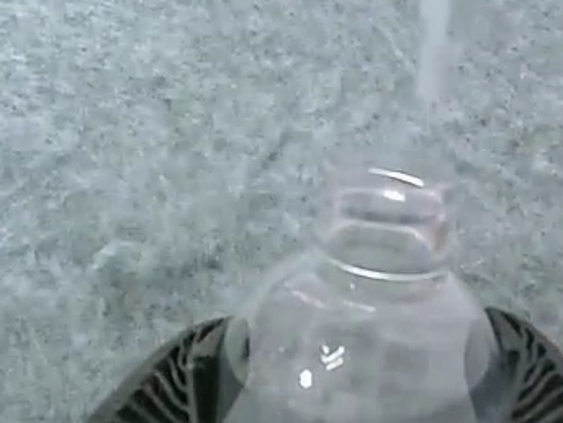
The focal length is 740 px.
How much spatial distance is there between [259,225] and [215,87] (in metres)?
0.062

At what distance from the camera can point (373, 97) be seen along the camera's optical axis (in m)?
0.297

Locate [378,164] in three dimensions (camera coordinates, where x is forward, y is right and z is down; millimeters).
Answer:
(272, 36, -17)

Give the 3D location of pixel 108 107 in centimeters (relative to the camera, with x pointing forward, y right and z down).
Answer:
(27.4, -6.0, -3.7)

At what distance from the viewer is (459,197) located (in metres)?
0.275

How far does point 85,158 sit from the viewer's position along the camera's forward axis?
0.261 m

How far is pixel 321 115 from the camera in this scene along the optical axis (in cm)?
28.7

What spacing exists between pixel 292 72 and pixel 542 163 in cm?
10.9

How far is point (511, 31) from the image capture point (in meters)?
0.335

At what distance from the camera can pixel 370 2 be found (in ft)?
1.074

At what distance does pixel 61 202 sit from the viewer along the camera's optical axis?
25.0cm

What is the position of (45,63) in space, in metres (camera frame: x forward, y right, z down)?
(0.281, -0.084, -0.053)

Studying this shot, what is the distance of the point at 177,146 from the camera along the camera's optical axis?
0.880ft

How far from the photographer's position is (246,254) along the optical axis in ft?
0.814

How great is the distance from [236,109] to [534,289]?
0.423 ft

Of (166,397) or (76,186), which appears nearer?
(166,397)

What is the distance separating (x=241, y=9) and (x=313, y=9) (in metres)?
0.031

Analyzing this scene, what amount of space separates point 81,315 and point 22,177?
2.09 inches

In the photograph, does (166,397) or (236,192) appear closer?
(166,397)

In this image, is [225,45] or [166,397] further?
[225,45]

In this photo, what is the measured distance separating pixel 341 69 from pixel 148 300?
0.415ft
